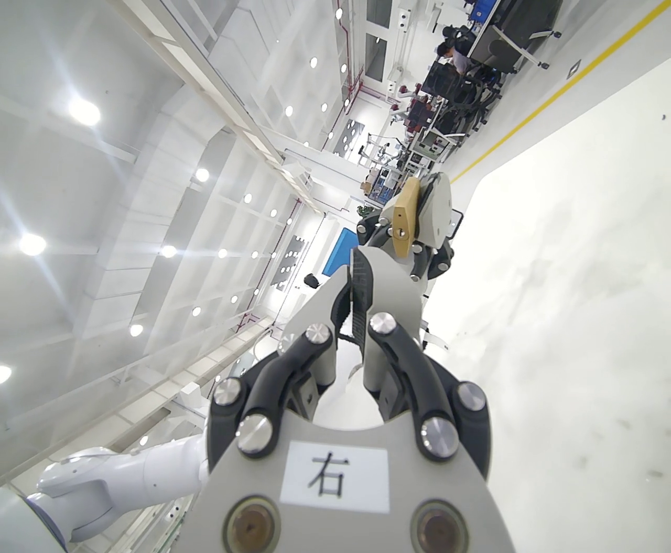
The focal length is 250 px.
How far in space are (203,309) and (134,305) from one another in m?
1.598

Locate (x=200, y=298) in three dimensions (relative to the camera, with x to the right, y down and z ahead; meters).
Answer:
(-2.458, 0.731, 4.679)

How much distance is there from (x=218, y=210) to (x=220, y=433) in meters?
4.738

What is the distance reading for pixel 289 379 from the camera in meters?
0.072

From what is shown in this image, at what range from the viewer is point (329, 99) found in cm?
548.4

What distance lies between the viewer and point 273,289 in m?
6.204

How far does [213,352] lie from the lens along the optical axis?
17.512 feet

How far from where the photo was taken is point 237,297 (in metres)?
5.886

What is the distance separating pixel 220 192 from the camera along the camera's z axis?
423.6cm

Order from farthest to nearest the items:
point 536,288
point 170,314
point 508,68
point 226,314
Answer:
point 226,314
point 170,314
point 508,68
point 536,288

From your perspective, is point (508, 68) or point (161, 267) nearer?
point (508, 68)

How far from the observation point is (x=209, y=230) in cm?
429.1

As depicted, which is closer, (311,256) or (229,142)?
(229,142)

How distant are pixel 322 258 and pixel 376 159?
103.24 inches

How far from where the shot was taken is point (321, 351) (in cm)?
7.7

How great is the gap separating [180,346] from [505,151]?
5639 mm

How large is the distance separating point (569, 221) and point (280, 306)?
6.176 m

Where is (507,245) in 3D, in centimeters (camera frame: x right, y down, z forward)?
(26.6, -2.0, 36.6)

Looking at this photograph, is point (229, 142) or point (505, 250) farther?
point (229, 142)

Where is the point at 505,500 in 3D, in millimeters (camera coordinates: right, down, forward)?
(152, 211, 192)

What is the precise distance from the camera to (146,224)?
318.2 centimetres

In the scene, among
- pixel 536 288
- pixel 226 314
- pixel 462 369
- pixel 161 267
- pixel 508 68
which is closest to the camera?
pixel 536 288

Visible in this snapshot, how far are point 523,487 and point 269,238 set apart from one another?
238.34 inches
